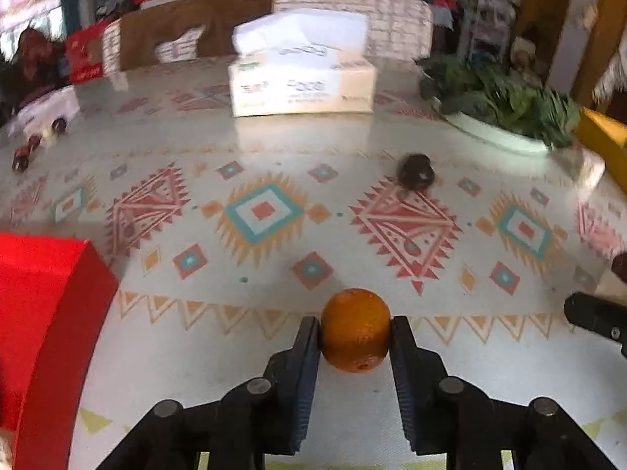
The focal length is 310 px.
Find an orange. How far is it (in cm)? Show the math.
Position in the image: (355, 332)
Edges: (321, 330), (390, 330)
Size in the image = 390 − 321 = 69 px
Actual size ≈ 2.4 cm
Depth = focal length × actual size ÷ size in the image = 310 × 2.4 ÷ 69 = 10.8 cm
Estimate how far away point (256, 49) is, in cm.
24.5
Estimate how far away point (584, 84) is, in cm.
180.0
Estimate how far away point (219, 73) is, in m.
0.377
